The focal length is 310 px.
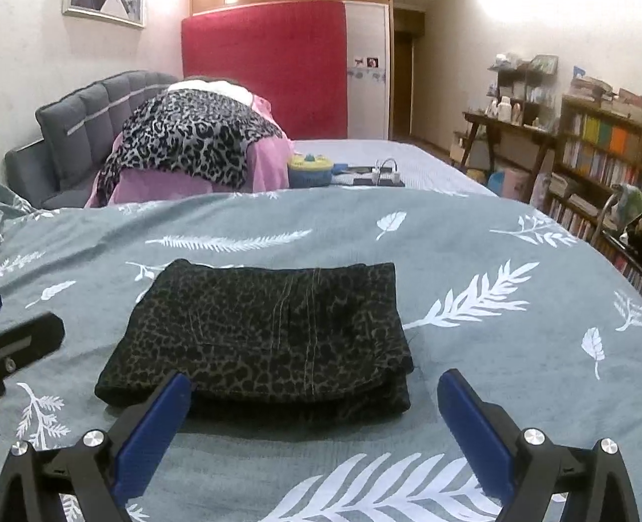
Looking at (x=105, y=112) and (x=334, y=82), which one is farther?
(x=334, y=82)

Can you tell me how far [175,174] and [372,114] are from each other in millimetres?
3175

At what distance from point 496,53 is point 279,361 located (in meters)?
3.899

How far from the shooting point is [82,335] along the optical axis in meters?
0.311

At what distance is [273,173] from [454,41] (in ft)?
13.737

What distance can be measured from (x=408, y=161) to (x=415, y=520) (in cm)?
197.4

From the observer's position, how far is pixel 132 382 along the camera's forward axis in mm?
218

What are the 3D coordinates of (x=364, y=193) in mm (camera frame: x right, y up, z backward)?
(92, 143, -638)

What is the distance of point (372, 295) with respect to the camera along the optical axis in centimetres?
29.9

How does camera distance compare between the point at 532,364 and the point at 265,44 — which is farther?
the point at 265,44

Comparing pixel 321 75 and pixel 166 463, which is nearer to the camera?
pixel 166 463

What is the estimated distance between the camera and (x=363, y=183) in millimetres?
1293

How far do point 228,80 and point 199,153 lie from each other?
158.1 centimetres

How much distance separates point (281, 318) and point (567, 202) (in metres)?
2.436

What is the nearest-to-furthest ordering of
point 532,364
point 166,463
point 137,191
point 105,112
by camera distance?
point 166,463, point 532,364, point 137,191, point 105,112

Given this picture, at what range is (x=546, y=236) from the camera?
0.530 m

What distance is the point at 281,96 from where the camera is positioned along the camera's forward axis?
2.877m

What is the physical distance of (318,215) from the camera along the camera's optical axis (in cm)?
58.5

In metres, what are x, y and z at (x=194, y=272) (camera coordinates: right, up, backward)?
(-0.154, -0.012, -0.354)

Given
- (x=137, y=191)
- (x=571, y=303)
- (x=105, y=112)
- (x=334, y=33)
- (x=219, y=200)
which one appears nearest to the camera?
(x=571, y=303)

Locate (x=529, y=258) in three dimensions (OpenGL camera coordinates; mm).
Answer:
(386, 14, -477)

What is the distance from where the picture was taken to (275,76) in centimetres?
278.1

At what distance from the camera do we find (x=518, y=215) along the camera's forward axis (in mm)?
590
